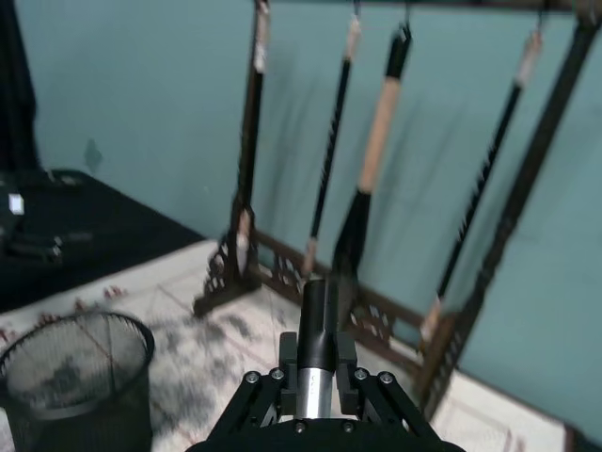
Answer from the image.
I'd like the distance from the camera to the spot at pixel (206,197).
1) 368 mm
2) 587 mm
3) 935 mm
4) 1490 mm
2
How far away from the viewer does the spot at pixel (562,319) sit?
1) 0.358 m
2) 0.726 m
1
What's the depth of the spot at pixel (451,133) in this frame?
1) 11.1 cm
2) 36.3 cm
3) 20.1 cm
2
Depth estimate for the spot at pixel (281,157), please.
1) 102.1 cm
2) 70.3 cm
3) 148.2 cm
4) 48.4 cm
4
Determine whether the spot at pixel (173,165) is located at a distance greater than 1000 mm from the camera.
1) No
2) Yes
1
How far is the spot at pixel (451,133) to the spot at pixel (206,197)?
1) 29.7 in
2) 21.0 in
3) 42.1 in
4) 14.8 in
4
